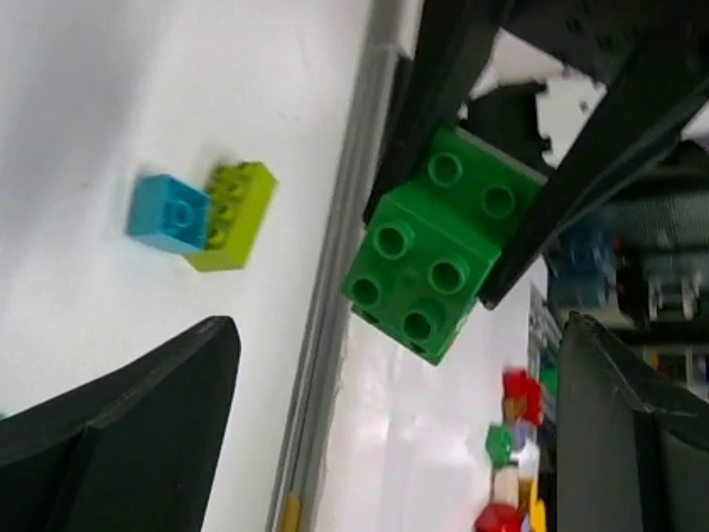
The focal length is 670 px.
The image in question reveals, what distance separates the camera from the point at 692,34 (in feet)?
0.422

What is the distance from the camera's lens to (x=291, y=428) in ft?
1.470

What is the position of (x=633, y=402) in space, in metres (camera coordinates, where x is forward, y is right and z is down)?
(0.096, 0.041, 0.020)

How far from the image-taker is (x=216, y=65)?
1.334ft

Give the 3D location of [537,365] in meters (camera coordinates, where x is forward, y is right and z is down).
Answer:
(1.002, 0.281, 0.153)

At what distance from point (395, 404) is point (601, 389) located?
47.3cm

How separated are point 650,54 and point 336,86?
41.8cm

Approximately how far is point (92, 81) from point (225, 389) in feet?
0.775

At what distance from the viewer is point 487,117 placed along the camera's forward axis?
53.5cm

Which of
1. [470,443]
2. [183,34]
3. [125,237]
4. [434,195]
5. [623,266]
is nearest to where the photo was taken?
[434,195]

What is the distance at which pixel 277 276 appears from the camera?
0.446 meters

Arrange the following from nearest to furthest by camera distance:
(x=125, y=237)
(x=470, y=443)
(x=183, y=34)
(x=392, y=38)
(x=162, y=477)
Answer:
(x=162, y=477)
(x=125, y=237)
(x=183, y=34)
(x=392, y=38)
(x=470, y=443)

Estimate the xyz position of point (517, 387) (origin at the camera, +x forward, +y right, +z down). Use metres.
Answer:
(0.856, 0.213, 0.159)

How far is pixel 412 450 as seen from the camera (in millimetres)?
598

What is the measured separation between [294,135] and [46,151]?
0.203m

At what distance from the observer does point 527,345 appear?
96.4cm

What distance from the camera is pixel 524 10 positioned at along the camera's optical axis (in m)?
0.188

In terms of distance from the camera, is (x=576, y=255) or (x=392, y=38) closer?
(x=392, y=38)

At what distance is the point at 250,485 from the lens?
0.407 metres

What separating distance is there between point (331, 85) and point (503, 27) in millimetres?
343

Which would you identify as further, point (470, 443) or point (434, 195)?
point (470, 443)

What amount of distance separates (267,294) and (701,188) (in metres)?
4.375

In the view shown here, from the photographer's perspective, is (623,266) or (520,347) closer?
(520,347)
